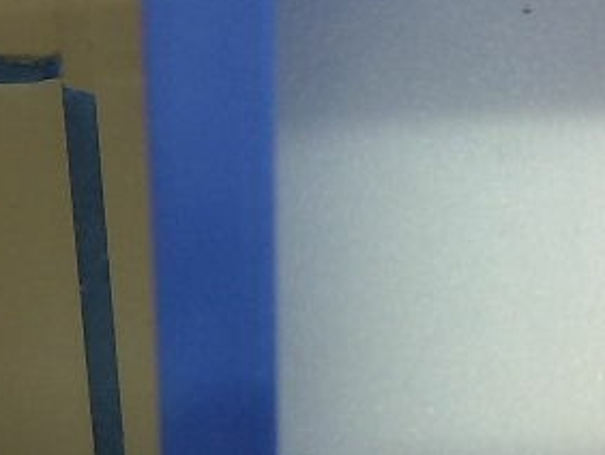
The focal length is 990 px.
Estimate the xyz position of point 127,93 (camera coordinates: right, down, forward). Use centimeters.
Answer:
(-5.3, -4.1, 29.6)

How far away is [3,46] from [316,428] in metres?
0.157

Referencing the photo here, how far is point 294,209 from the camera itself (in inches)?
12.10

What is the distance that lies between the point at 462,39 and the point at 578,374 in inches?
4.46

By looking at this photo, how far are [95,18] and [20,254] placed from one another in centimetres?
7.9

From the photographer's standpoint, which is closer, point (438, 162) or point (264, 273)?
point (264, 273)

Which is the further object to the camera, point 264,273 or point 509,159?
point 509,159

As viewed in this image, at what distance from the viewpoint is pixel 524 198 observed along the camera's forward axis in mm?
309

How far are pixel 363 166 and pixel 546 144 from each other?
0.176ft

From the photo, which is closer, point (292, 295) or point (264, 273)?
point (264, 273)

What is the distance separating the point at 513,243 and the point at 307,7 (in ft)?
0.315

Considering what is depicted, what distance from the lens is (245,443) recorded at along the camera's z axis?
98mm

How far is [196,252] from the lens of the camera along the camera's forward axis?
9.2 cm

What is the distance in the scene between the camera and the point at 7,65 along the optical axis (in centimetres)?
29.2

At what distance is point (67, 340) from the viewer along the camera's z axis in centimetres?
31.8

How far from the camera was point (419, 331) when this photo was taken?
321mm

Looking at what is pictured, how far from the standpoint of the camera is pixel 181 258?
0.302ft

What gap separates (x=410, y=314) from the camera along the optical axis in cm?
31.9

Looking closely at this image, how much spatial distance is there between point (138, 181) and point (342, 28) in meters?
0.077

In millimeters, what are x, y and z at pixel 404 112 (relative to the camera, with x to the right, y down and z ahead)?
(30, -34, 299)

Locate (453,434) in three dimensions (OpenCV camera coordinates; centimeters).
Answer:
(4.8, 6.6, 33.1)
